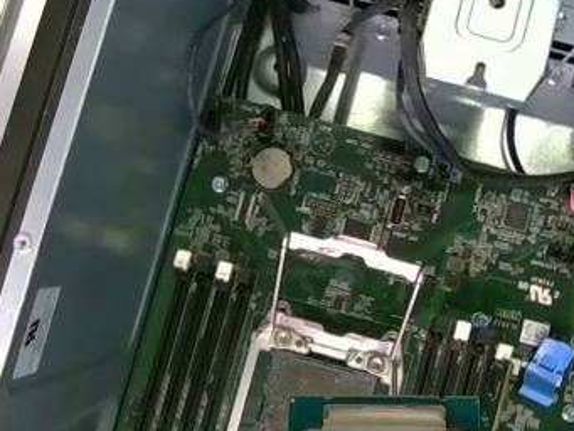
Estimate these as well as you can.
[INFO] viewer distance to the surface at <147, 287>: 32.8 centimeters
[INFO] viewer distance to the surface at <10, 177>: 18.9 centimeters
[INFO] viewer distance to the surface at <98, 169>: 22.0 centimeters
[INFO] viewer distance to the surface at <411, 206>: 32.7 centimeters
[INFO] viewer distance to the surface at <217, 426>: 32.5 centimeters
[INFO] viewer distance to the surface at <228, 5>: 31.9 centimeters
